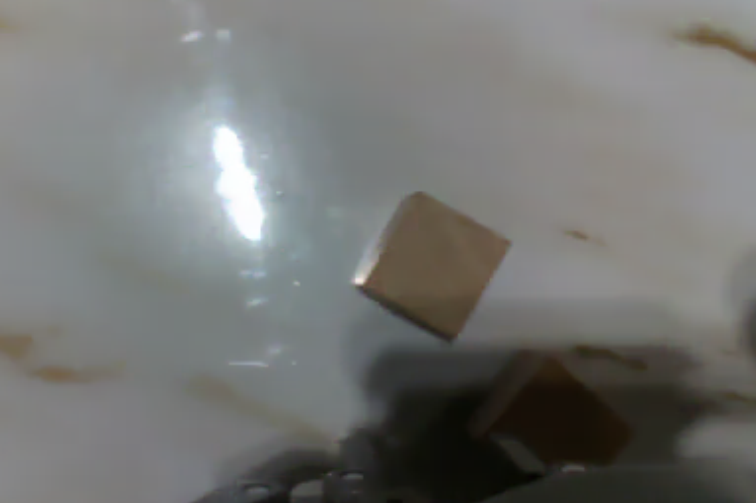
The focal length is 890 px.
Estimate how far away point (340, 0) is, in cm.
26.9
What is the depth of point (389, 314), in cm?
26.6
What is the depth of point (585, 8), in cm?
26.8
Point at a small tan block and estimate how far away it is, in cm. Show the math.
Position in the image: (429, 267)
Endpoints: (402, 314), (459, 213)
Apparent size = √((459 − 402)² + (314 − 213)²) = 116 px
True size ≈ 3.1 cm
Depth = focal length × true size / apparent size = 890 × 3.1 / 116 = 23.8 cm
